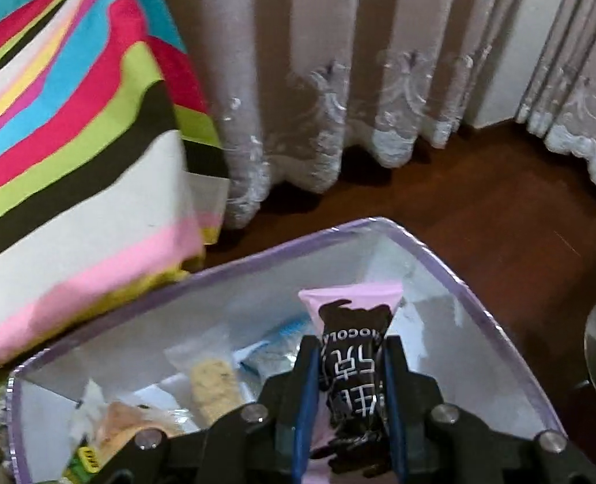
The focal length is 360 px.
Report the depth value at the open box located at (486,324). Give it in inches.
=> The open box located at (486,324) sits about 7.8 inches away.
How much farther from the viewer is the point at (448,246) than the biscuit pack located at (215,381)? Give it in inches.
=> It's 28.6 inches deeper.
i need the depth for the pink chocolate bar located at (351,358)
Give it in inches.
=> 4.2 inches from the camera.
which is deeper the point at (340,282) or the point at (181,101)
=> The more distant is the point at (181,101).
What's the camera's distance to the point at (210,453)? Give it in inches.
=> 2.6 inches from the camera.
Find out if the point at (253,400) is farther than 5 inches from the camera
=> Yep.
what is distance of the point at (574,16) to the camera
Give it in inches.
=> Roughly 32.6 inches.
